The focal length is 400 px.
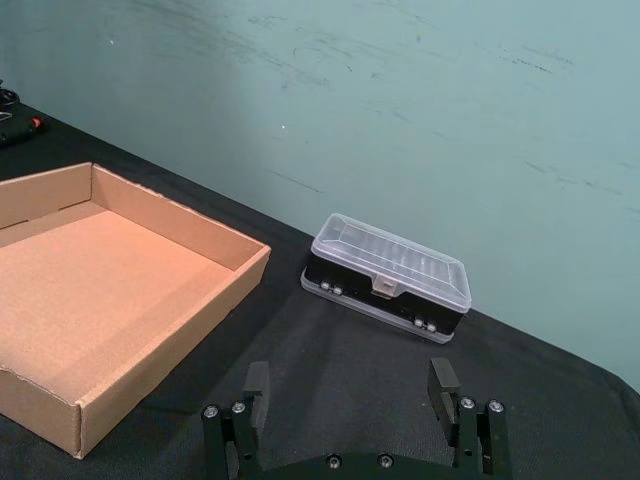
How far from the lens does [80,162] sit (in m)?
0.457

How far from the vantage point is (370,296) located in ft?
1.204

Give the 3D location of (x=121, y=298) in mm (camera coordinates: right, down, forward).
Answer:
(-148, 43, 294)

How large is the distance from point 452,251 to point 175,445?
1.932 ft

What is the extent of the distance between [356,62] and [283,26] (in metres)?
0.142

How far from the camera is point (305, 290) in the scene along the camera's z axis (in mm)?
382

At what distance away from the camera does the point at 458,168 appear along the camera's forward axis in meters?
0.648

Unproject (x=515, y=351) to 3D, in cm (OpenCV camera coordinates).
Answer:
(20.4, 11.5, 40.7)

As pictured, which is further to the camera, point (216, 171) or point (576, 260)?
point (216, 171)

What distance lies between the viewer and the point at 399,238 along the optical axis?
16.81 inches

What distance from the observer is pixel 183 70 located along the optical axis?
0.755 meters

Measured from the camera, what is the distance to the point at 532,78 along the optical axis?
0.568 meters

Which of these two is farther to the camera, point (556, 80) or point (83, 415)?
point (556, 80)

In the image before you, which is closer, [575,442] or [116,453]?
[116,453]

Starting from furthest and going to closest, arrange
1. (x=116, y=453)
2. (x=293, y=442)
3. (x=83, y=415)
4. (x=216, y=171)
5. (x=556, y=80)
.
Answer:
1. (x=216, y=171)
2. (x=556, y=80)
3. (x=293, y=442)
4. (x=116, y=453)
5. (x=83, y=415)

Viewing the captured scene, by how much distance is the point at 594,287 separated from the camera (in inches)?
25.19

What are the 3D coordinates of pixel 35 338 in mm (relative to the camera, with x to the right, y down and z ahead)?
(-176, 61, 243)

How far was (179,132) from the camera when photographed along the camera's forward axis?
0.809 m

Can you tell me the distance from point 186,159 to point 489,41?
59.9cm

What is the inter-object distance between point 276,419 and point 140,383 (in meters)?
0.087

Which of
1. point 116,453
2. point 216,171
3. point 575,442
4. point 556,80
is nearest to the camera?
point 116,453

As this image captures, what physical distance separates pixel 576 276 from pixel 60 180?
72.8 cm

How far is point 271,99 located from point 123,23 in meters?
0.344
